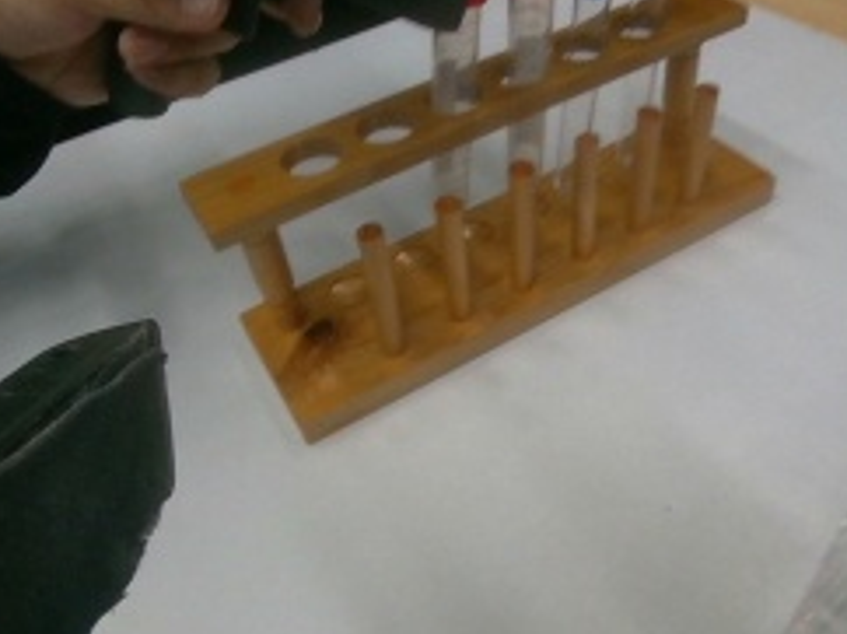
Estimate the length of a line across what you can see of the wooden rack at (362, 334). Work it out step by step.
Physical size ~ 21.1 cm
Edges: (245, 312), (716, 95)
Size in pixels = sqrt((716 - 245)**2 + (312 - 95)**2) = 519 px
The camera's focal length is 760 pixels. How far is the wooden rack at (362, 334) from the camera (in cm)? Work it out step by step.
Depth = focal length * physical size / size in pixels = 760 * 21.1 / 519 = 30.9 cm
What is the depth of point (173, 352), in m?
0.326
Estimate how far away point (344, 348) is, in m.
0.298
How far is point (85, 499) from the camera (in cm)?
7.1
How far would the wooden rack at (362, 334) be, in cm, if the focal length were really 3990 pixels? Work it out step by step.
Depth = focal length * physical size / size in pixels = 3990 * 21.1 / 519 = 162.2 cm
